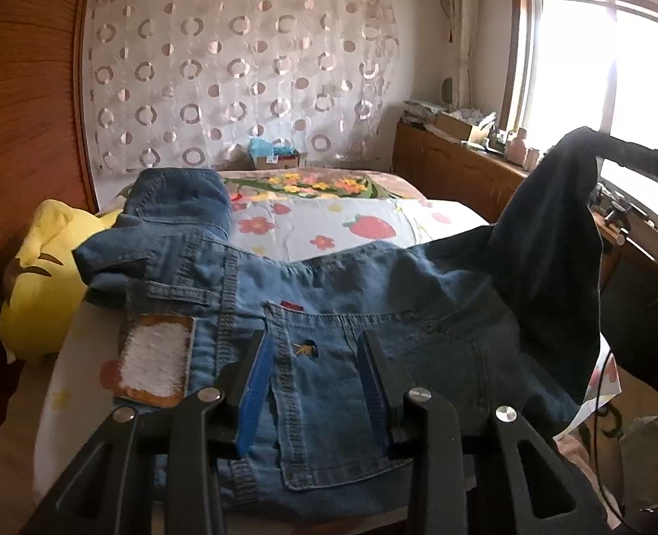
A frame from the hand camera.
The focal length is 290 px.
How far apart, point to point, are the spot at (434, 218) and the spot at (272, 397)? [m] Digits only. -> 0.46
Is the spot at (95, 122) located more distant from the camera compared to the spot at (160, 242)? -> Yes.
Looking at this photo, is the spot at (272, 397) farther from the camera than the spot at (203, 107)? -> No.
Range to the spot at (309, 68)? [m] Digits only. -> 1.70
